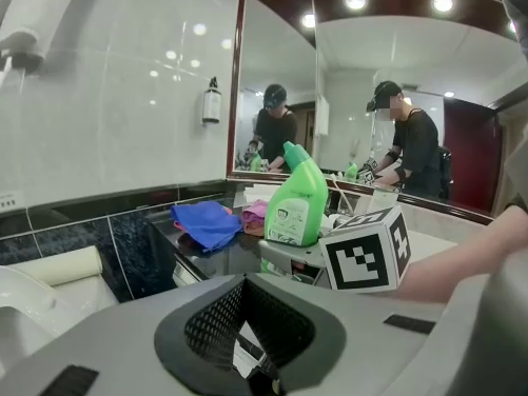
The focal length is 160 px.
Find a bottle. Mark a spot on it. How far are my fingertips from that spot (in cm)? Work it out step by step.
Where the fingertips would meet: at (254, 266), depth ≈ 11.0 cm
Bottle: at (296, 200), depth ≈ 20.9 cm
Ahead = object depth - fingertip depth = 20.9 - 11.0 = 9.9 cm
Right of the fingertips ≈ 6.4 cm
Down from the fingertips ≈ -4.3 cm
Straight-line distance = √(ahead² + right² + down²) = √(9.9² + 6.4² + (-4.3)²) = 12.5 cm
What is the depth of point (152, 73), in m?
0.380
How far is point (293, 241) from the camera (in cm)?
21.8
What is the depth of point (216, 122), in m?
0.534
